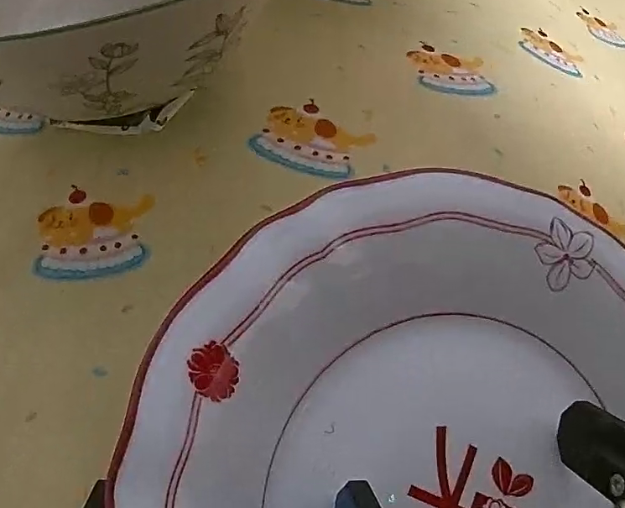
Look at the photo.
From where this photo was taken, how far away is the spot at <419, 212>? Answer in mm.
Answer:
I'd say 138 mm.
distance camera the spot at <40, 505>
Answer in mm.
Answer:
The spot at <40, 505> sits about 111 mm away.
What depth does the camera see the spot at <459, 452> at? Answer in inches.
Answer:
It's about 5.1 in away.
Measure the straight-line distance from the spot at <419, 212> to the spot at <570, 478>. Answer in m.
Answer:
Just about 0.090 m.
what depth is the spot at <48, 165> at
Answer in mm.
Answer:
Its depth is about 166 mm.
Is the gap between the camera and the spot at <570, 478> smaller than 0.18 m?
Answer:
Yes.
